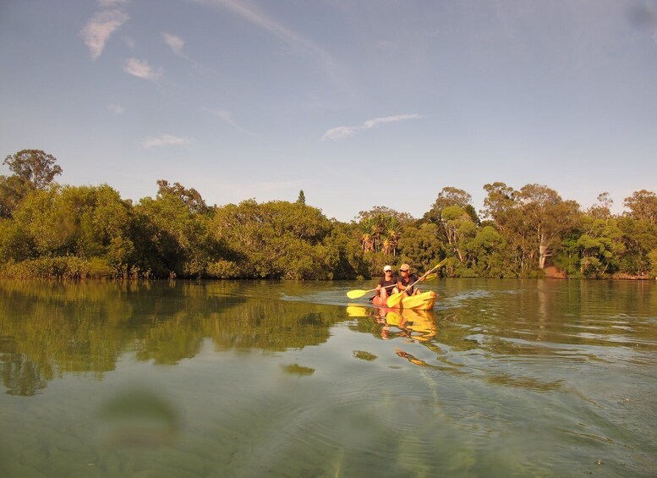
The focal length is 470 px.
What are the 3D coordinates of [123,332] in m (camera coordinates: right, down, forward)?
(-3.73, 1.70, 8.57)

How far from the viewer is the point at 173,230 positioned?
32.7 meters

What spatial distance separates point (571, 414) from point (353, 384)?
218 cm

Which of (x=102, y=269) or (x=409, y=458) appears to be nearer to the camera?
(x=409, y=458)

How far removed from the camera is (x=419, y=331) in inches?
386

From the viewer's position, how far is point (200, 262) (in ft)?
109

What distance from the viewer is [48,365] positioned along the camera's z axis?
588cm

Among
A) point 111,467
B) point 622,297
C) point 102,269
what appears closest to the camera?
point 111,467

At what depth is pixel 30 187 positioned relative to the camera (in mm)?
54938

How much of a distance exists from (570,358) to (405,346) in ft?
8.06

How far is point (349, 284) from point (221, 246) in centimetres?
1128

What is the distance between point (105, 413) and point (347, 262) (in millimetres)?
38507

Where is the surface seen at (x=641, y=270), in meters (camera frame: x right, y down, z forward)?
(37.39, 3.74, 56.47)

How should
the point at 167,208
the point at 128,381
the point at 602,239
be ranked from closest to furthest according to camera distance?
1. the point at 128,381
2. the point at 167,208
3. the point at 602,239

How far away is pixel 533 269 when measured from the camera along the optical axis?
5750 centimetres

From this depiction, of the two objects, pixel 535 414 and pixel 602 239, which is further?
pixel 602 239

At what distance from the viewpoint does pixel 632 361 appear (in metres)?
6.75

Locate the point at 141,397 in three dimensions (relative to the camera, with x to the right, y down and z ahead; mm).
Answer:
(-1844, 1561, 4664)

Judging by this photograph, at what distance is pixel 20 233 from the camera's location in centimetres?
2767

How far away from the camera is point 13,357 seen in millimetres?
6215

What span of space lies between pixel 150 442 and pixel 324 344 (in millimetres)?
4522

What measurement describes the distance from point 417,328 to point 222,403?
639cm
